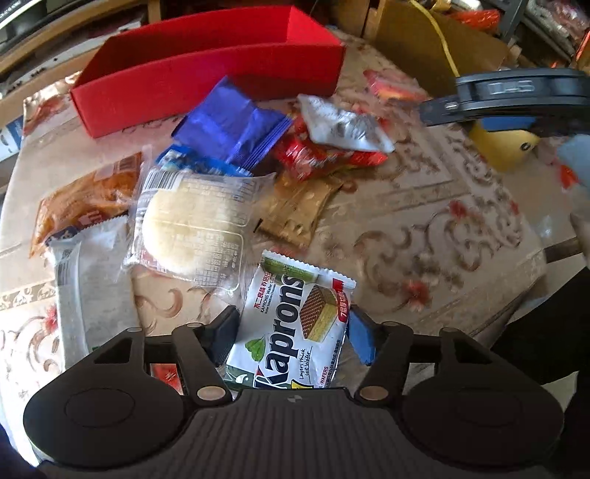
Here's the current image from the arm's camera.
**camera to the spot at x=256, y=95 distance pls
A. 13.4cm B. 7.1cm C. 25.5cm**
C

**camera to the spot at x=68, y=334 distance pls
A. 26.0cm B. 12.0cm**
B

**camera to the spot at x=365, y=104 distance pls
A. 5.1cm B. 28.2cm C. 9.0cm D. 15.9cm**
B

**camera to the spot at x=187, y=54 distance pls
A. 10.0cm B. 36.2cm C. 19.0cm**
C

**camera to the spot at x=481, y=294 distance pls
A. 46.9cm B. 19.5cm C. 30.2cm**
B

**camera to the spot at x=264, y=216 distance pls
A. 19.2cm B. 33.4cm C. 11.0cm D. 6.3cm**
A

